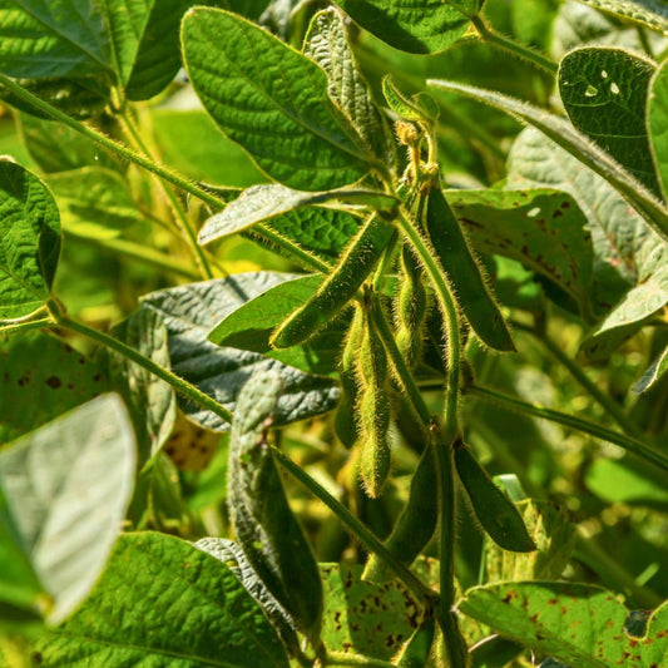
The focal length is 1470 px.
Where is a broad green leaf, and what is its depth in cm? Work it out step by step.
Location: (228, 362)
Endpoints: (163, 290), (313, 415)
Size in pixels = √((313 − 163)² + (415 − 290)²) = 195 px
Real size ≈ 5.8 cm
Depth = focal length × real size / size in pixels = 1470 × 5.8 / 195 = 43.7 cm
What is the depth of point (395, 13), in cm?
41.5
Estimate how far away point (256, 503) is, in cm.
32.3
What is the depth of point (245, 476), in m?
0.32
